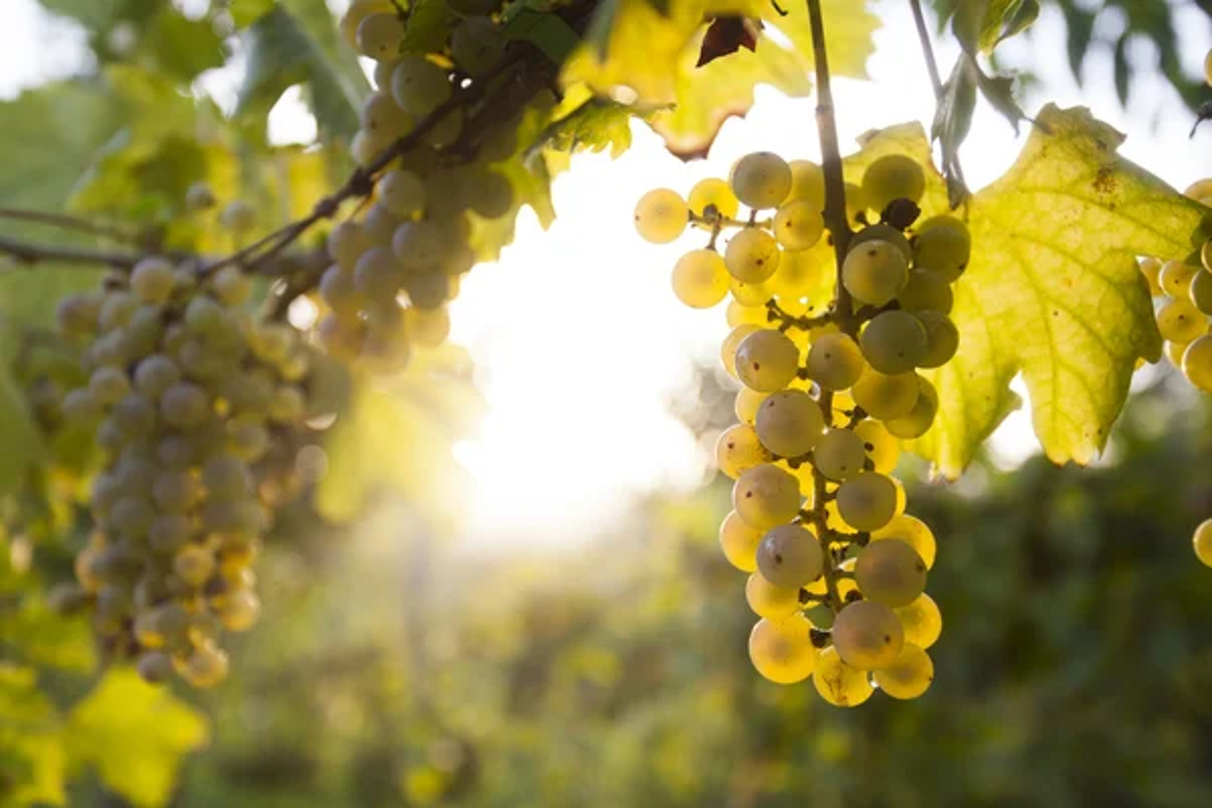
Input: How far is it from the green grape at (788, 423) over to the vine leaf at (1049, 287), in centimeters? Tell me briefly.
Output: Approximately 9.2 centimetres.
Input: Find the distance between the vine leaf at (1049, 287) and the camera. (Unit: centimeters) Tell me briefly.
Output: Maybe 37.7 centimetres.
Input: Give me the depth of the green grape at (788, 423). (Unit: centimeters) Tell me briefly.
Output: 33.1 centimetres or so.
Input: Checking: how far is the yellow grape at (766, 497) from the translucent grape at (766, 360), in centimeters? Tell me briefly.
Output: About 3.1 centimetres.
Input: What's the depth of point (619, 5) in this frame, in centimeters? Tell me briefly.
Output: About 28.3 centimetres.
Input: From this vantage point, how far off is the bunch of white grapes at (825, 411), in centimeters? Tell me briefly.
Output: Its depth is about 34.3 centimetres.
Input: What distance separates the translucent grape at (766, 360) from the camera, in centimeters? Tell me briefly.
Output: 33.7 centimetres.
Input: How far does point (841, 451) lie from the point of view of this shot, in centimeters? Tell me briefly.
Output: The camera is 33.0 centimetres from point (841, 451).
